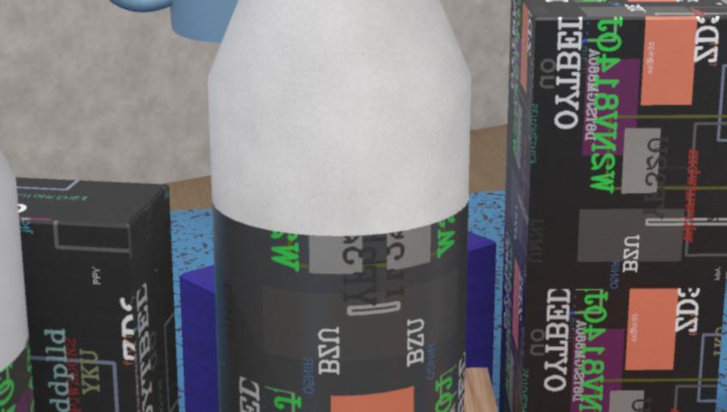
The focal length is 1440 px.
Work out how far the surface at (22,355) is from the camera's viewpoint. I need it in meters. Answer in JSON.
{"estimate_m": 0.318}
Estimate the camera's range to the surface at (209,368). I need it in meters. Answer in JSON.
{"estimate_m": 0.573}
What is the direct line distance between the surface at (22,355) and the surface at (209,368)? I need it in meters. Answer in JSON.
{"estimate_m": 0.257}
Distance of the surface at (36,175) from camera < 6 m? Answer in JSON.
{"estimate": true}
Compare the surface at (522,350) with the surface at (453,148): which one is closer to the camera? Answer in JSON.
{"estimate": "surface at (453,148)"}
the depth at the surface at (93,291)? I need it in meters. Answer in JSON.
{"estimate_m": 0.387}
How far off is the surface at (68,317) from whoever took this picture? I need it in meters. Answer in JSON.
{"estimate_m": 0.391}
